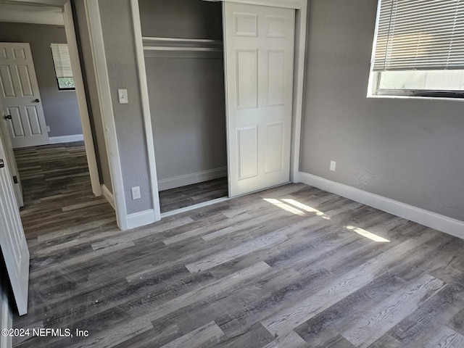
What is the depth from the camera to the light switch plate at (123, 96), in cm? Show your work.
Opposite edges: (122, 88), (123, 104)
Actual size parallel to the image plane ≈ 13.5 cm
Size in pixels = sqrt((123 - 122)^2 + (104 - 88)^2) = 16 px
Focal length ≈ 300 px
Depth = focal length * actual size / size in pixels = 300 * 13.5 / 16 = 253.1 cm
